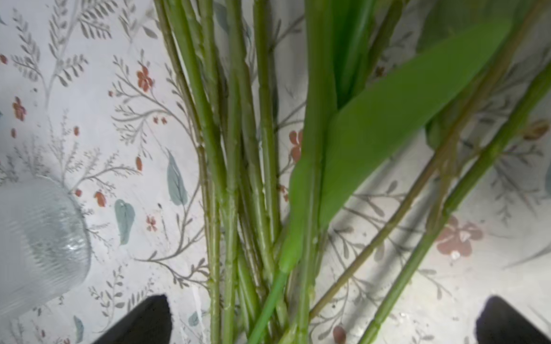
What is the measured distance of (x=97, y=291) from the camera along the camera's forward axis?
28.3 centimetres

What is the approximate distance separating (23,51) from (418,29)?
0.904 ft

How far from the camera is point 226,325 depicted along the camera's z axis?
0.660 ft

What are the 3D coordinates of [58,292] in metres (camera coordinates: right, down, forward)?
(-0.154, 0.080, 0.272)

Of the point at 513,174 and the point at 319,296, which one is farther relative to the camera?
the point at 319,296

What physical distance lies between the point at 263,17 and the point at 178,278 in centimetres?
16.3

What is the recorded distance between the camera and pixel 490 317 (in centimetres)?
8.5

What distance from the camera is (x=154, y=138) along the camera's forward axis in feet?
0.668

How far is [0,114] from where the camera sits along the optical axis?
0.292 metres

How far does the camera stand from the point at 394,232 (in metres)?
0.138

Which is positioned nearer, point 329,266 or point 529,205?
point 529,205

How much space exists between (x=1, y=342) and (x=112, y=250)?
9.98 inches

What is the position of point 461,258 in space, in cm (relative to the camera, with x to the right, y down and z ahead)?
(7.7, 3.4, 12.5)

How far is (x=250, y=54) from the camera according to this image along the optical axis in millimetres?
153

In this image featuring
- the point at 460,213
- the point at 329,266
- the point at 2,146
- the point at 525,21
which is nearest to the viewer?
the point at 525,21

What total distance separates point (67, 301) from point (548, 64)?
0.367 m

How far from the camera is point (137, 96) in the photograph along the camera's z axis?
202mm

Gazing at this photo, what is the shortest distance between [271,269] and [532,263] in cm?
11.6

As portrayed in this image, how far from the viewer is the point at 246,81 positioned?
0.505ft

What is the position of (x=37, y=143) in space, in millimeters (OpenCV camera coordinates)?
(-178, -23, 273)

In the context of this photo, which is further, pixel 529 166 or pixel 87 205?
pixel 87 205

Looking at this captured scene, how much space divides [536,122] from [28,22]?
0.308 metres

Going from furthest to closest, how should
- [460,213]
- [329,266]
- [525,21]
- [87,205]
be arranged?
[87,205]
[329,266]
[460,213]
[525,21]
